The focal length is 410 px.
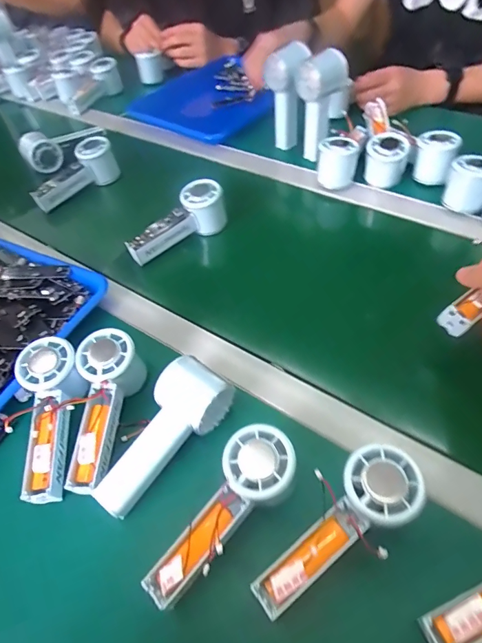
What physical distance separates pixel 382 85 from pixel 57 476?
793 mm

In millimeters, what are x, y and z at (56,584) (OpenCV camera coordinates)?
(-205, 292, 457)

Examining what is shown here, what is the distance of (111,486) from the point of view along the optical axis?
0.35 m

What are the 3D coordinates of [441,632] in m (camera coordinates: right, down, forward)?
(0.134, 0.207, 0.275)

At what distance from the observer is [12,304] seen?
0.49 metres

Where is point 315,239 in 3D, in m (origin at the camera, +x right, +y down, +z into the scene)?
(0.155, -0.169, 0.855)

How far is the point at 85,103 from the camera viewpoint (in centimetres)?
90.9

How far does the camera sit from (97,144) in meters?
0.67

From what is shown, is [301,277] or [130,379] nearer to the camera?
[130,379]

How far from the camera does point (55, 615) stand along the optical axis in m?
0.46

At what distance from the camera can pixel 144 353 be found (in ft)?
1.58

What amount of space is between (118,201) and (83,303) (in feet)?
1.16

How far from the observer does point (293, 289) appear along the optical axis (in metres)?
0.94

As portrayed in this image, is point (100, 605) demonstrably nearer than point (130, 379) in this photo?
No

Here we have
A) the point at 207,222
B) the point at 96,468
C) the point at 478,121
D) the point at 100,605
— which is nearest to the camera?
the point at 96,468

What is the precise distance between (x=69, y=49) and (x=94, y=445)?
3.152 feet

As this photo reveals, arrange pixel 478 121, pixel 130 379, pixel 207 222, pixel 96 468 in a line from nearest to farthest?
pixel 96 468 → pixel 130 379 → pixel 207 222 → pixel 478 121

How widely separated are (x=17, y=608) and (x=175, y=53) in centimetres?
110.5

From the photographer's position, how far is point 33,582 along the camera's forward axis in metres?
0.45

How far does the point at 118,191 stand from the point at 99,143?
0.09m

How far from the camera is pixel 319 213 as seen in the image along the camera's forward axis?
705mm

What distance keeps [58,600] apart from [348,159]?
0.67 meters

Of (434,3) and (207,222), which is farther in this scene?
(434,3)
